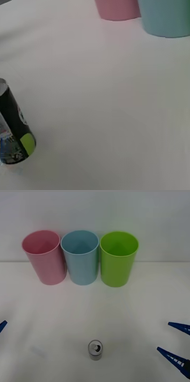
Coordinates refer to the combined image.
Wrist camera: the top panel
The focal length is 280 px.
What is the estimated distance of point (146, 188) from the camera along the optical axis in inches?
11.70

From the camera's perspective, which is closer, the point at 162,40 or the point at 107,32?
the point at 162,40

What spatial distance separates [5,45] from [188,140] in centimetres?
52.5

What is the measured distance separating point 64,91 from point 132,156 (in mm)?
187

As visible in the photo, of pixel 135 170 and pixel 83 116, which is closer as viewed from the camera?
pixel 135 170

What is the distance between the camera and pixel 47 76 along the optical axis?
523 millimetres

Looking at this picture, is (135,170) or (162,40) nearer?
(135,170)

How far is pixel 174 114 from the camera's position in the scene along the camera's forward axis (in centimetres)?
37.0

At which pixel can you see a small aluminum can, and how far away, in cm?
(1, 120), 32.5 cm

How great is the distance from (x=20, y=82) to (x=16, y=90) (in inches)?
0.93

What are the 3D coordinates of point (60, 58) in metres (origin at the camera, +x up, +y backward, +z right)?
(0.077, -0.568, -0.070)

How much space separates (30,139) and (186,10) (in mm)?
351

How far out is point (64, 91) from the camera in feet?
1.543

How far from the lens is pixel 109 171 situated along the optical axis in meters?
0.324

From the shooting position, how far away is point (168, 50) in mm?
497

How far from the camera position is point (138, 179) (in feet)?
1.008

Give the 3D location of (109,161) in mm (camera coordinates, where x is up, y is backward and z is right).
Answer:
(-78, -336, 17)

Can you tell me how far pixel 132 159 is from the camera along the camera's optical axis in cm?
33.0
